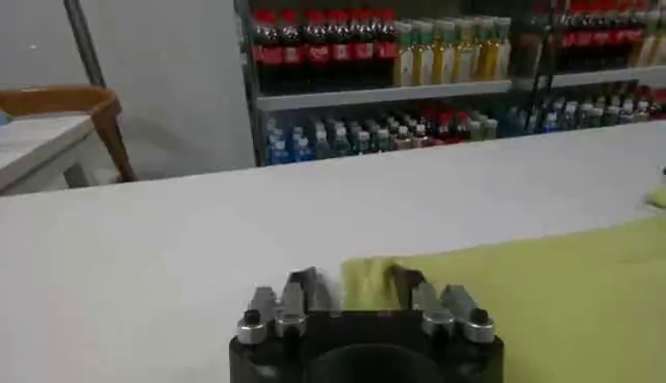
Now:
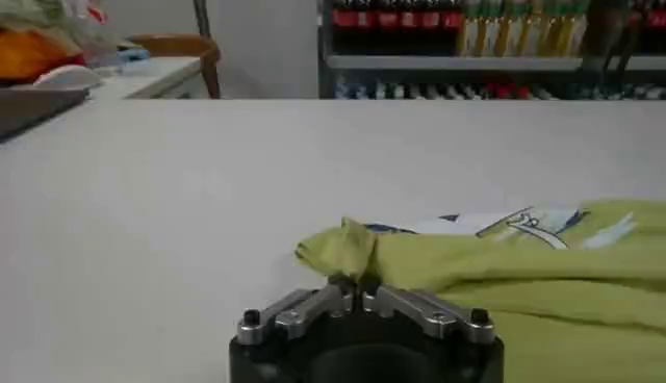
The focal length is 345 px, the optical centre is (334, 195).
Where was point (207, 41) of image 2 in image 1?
[101, 91]
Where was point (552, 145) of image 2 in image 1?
[629, 199]
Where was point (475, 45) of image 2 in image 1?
[411, 74]
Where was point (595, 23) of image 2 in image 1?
[517, 46]
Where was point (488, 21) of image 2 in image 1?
[422, 49]
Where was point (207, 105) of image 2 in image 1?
[106, 196]
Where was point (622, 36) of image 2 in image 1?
[542, 58]
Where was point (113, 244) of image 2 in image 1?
out of view
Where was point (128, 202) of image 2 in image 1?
out of view
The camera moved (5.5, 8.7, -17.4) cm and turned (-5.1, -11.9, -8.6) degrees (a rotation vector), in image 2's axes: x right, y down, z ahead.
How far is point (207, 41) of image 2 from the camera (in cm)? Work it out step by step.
Match in image 1: (101, 91)
Lens distortion: small
Corrected for the turn = (101, 91) rotated by (5.1, 11.9, 8.6) degrees = (206, 43)
Shift in y = 43 - 41 = 2 px, too small to triangulate
Depth by eye: about 147.0 cm
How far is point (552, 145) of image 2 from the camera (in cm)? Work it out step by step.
Match in image 1: (629, 199)
Lens distortion: small
Corrected for the turn = (629, 199) rotated by (5.1, 11.9, 8.6) degrees = (778, 227)
Shift in x = 778 - 552 = 226 px
Pixels from centre = 778 - 334 = 444 px
Depth = (focal length * move right - pixels from centre * move ahead) / shift = (345 * 5.5 - 444 * (-17.4)) / 226 = (1897.5 - (-7725.6)) / 226 = 9623.1 / 226 = 42.6 cm
